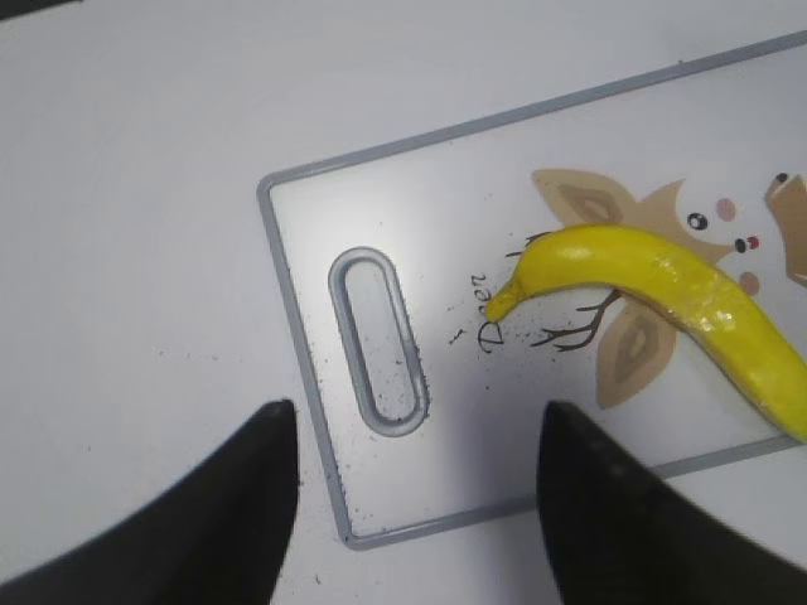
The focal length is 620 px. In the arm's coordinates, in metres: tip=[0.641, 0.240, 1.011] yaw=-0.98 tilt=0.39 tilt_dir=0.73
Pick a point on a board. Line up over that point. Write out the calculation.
Board: at (315, 403)
Where the gripper would land: (434, 352)
Error right in the image: about -0.069 m
Error up in the image: about -0.031 m
Image right, in the arm's axes = (cos(yaw), sin(yaw)) = (cos(-0.98), sin(-0.98)) = (0.557, -0.830)
Image up, in the arm's axes = (-sin(yaw), cos(yaw)) = (0.830, 0.557)
Move = error right * image right + error up * image up = -0.069 * (0.557, -0.830) + (-0.031) * (0.830, 0.557) = (-0.064, 0.040) m
Goal = tip + move = (0.641, 0.240) + (-0.064, 0.040) = (0.577, 0.280) m
Length of the move = sqrt((-0.064)^2 + 0.040^2) = 0.075 m
Lined up to begin with (within 0.02 m)? 0.075 >= 0.02, so no
